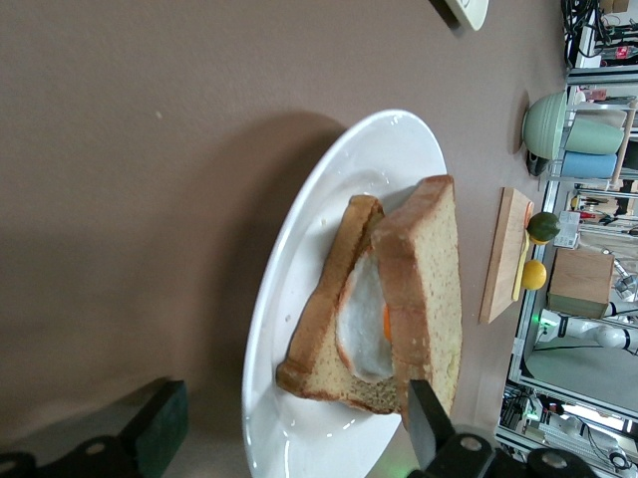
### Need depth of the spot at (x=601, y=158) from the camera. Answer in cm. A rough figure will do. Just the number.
94

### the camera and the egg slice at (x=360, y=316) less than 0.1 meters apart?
no

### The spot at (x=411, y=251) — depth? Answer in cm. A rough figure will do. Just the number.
17

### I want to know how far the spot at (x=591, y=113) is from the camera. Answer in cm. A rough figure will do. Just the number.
94

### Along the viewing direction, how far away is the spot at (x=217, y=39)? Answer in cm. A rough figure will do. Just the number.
14

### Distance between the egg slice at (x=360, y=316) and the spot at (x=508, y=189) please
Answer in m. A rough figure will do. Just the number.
0.55

